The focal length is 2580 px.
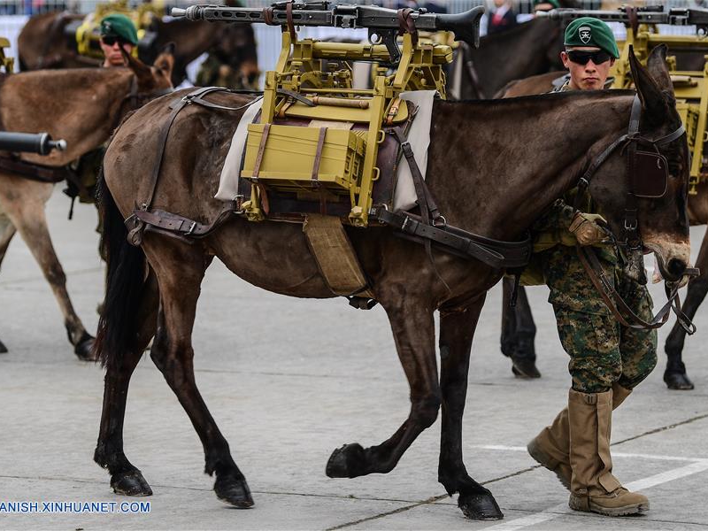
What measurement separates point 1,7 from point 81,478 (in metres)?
35.6

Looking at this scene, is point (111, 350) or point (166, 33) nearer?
point (111, 350)

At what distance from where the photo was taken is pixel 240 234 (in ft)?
36.2

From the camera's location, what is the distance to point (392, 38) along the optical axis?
425 inches

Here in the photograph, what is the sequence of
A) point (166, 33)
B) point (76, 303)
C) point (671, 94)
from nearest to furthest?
point (671, 94)
point (76, 303)
point (166, 33)

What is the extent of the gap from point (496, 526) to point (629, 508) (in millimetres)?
617

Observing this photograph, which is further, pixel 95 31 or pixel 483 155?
pixel 95 31

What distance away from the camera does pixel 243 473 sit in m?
12.0

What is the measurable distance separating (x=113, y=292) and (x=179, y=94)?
0.96 metres

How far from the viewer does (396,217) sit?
1010 centimetres

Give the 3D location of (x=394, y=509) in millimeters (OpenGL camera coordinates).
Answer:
(167, -1012, -10715)

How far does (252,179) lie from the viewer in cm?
1036

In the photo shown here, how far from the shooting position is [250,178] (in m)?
10.4

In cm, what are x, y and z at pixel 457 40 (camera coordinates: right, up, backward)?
(44, 95, -1091)

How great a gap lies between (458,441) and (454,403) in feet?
0.59

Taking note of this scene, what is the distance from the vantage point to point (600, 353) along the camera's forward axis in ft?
34.1

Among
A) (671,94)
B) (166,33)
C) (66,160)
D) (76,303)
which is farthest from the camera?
(166,33)

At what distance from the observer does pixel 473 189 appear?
10247mm

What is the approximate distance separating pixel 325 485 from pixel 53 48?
19917 millimetres

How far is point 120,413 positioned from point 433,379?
206 cm

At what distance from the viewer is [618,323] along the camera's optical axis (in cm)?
1056

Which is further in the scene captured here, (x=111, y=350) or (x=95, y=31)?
(x=95, y=31)

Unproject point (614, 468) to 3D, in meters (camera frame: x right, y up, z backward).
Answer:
(1.22, -0.95, -12.05)
